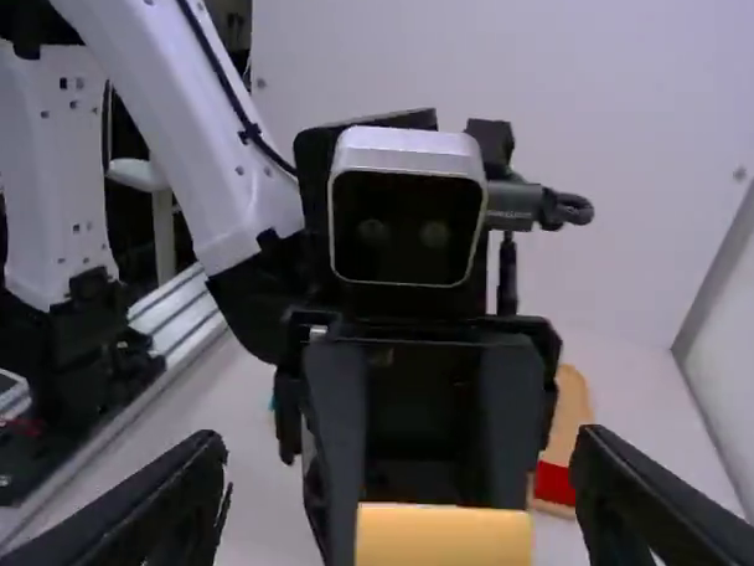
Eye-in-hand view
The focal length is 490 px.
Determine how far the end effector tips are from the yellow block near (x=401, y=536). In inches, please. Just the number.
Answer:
0.6
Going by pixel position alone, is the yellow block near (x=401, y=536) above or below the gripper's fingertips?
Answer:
below
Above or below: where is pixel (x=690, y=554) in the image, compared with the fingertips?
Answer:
below
